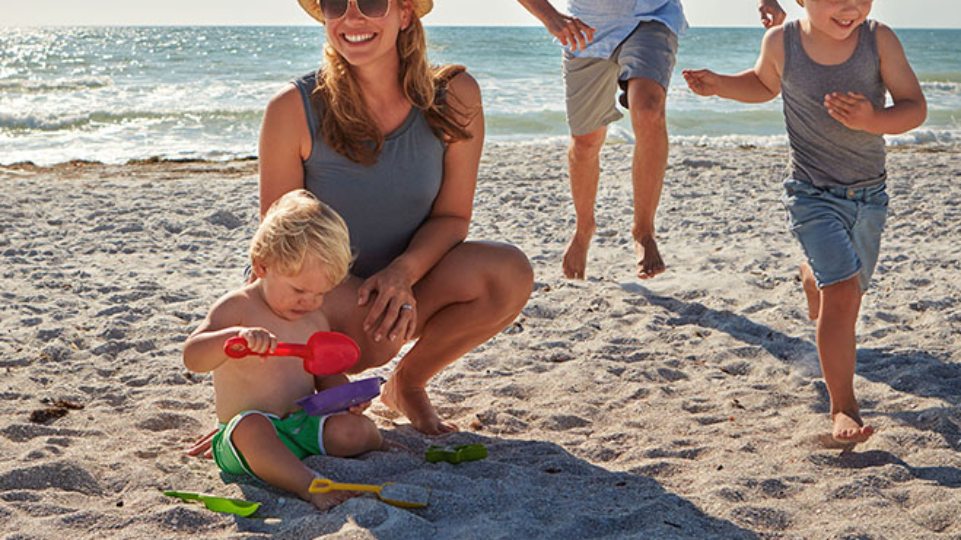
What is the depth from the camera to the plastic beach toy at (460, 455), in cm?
311.5
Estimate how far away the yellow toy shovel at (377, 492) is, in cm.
266.6
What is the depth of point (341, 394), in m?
2.943
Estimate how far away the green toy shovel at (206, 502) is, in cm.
265.4
